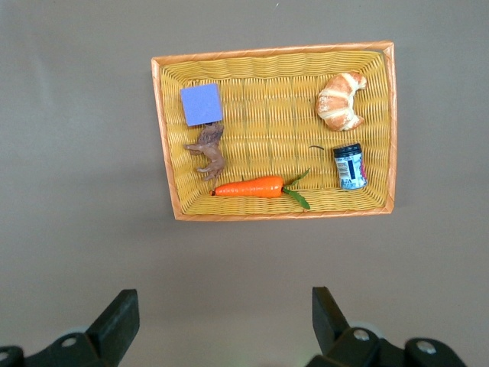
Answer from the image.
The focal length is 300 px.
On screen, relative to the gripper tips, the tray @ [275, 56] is higher.
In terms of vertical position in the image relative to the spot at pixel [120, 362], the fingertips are further up.
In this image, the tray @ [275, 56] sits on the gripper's right.
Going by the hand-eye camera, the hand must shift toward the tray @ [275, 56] up.
